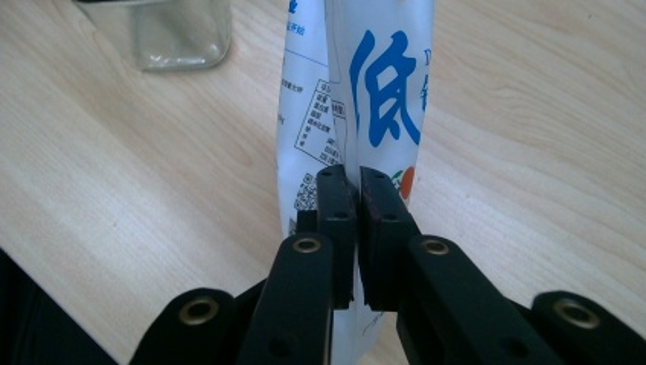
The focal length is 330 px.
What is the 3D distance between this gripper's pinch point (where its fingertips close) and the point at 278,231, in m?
0.10

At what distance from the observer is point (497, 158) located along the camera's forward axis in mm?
221

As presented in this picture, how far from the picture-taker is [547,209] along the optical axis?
21.3 centimetres

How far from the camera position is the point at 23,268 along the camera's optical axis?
0.20m

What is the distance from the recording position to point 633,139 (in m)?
0.23

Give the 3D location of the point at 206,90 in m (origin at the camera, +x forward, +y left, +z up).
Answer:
(0.228, 0.080, 0.064)

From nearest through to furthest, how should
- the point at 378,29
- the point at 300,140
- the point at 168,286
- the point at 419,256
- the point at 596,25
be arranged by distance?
the point at 419,256, the point at 378,29, the point at 300,140, the point at 168,286, the point at 596,25

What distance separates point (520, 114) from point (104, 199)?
28.2 cm

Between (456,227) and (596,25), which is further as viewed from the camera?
(596,25)

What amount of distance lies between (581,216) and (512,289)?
2.70 inches

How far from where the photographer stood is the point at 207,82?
0.754 ft

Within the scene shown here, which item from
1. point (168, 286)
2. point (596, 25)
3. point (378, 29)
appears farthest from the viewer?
point (596, 25)

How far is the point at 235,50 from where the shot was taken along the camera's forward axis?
0.24 m

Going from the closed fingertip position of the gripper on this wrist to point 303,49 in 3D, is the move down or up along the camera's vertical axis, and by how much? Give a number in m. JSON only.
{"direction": "up", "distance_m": 0.050}

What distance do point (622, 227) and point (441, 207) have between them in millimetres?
118

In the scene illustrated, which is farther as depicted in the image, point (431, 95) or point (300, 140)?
point (431, 95)

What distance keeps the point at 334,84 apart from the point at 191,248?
0.509 feet

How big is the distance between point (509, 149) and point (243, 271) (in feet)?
0.63

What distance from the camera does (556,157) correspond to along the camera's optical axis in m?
0.22

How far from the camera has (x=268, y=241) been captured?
0.20 m

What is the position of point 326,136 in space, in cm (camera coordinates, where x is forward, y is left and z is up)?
(11.8, -0.2, 1.7)

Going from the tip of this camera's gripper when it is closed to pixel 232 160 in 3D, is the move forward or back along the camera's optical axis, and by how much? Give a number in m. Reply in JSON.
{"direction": "forward", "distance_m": 0.103}

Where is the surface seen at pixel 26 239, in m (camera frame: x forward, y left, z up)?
(0.200, 0.180, -0.035)

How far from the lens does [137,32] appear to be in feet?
0.69

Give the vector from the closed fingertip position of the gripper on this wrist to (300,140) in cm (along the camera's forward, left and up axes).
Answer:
(0.8, 1.7, 2.2)

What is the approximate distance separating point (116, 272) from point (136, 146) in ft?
0.26

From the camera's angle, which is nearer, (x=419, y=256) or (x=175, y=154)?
(x=419, y=256)
